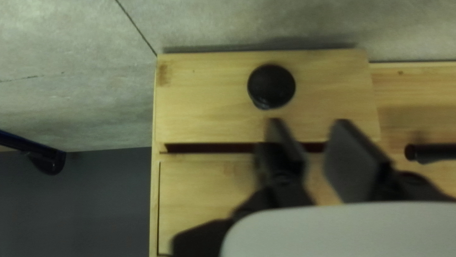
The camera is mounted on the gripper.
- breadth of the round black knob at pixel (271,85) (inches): 1.3
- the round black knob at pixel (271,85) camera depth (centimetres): 22.4
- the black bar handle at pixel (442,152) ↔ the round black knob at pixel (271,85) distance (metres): 0.130
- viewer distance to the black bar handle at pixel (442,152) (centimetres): 22.6
